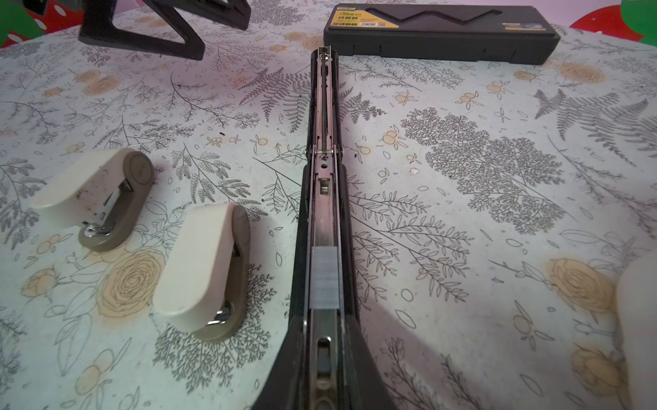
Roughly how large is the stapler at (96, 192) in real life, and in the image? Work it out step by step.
Physical size ≈ 5.6 cm
Opposite edges: (75, 225), (127, 147)
Size in pixels = √((127 - 75)² + (225 - 147)²) = 94 px
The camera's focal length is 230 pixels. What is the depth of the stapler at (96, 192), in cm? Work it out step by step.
Distance from the camera = focal length · physical size / size in pixels = 230 · 5.6 / 94 = 13.7 cm
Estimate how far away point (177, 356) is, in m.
0.114
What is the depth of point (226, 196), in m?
0.169
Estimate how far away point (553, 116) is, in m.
0.203
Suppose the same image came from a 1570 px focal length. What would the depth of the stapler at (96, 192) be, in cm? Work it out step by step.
Distance from the camera = focal length · physical size / size in pixels = 1570 · 5.6 / 94 = 93.5 cm
